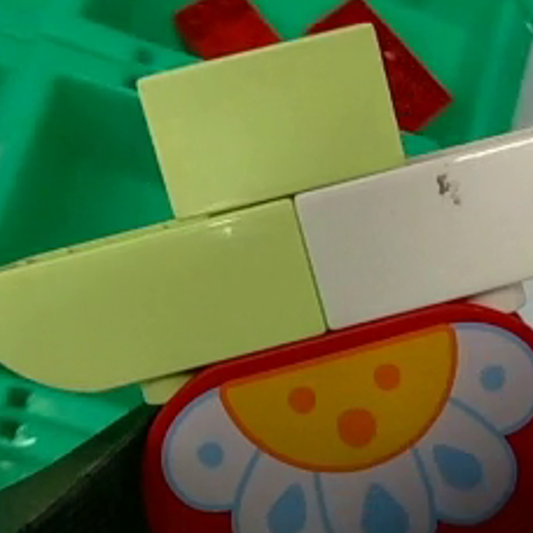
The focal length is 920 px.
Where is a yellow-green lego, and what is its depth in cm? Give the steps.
Pixel: (286, 118)
Edge pixels: (158, 151), (389, 94)
Size in the image = √((389 - 158)² + (151 - 94)²) = 238 px
True size ≈ 3.1 cm
Depth = focal length · true size / size in the image = 920 · 3.1 / 238 = 12.0 cm
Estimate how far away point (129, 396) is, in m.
0.292
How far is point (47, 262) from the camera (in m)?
0.119
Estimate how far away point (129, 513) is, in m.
0.120
